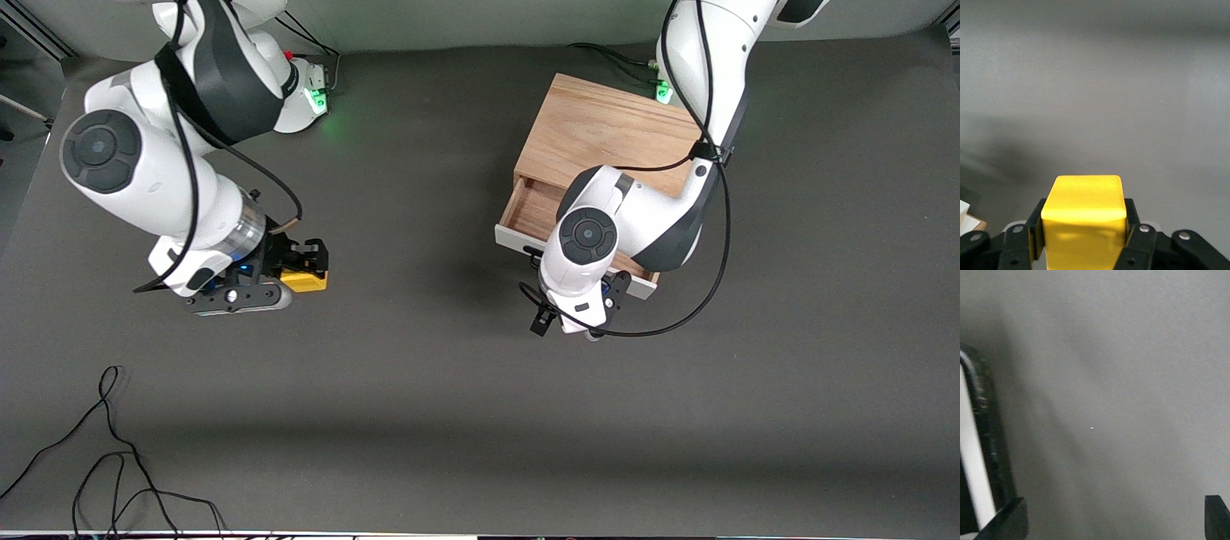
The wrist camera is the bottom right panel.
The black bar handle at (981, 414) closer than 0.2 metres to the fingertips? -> yep
